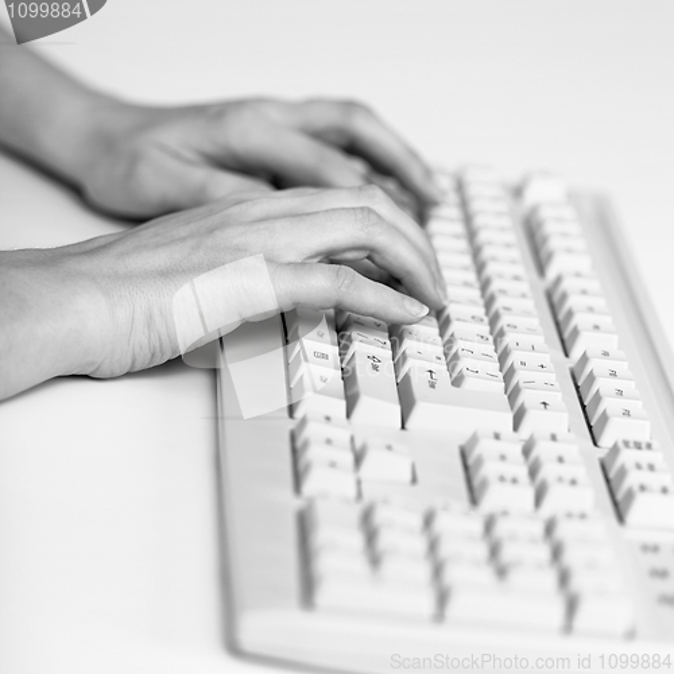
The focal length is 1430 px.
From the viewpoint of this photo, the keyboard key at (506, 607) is 443 millimeters away.
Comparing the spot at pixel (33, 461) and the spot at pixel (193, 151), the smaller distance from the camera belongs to the spot at pixel (33, 461).
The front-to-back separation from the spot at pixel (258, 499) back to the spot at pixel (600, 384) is 72 millimeters.
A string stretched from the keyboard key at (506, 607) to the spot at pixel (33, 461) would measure 171 millimeters.
